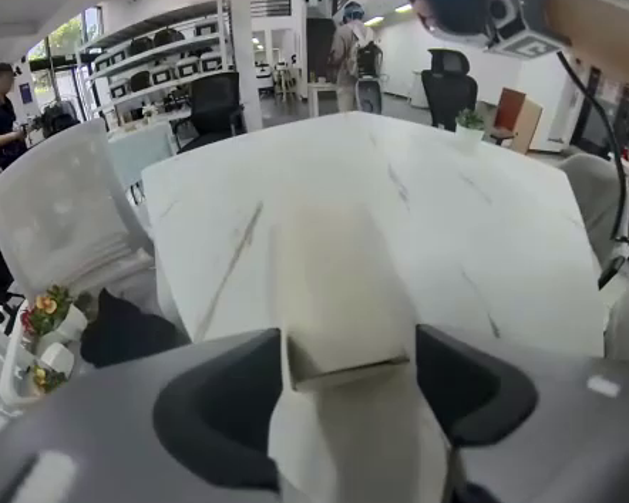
<question>I'd like the distance from the camera to the surface at (273, 172). [mm] Answer in JSON.</question>
<answer>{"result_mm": 314}</answer>
<question>Depth-wise, the surface at (394, 266) or the surface at (218, 175): which comes first? Answer in JSON.</question>
<answer>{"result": "surface at (394, 266)"}</answer>
<question>What's the camera depth reading for the surface at (458, 273)? [mm] Answer in JSON.</question>
<answer>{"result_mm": 157}</answer>
<question>What distance separates the surface at (225, 90) from the camera? [mm] Answer in JSON.</question>
<answer>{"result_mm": 1556}</answer>
<question>What's the depth of the surface at (400, 36) in this frame? [mm] Answer in JSON.</question>
<answer>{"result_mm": 3227}</answer>
<question>Could you estimate how far the surface at (177, 77) is from the camera? [mm] Answer in JSON.</question>
<answer>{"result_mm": 1871}</answer>
<question>What's the 3D distance the surface at (458, 273) to the surface at (225, 90)? [mm] Answer in JSON.</question>
<answer>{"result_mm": 2227}</answer>
<question>What distance separates the surface at (177, 77) from the surface at (218, 175)? [mm] Answer in JSON.</question>
<answer>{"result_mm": 2899}</answer>
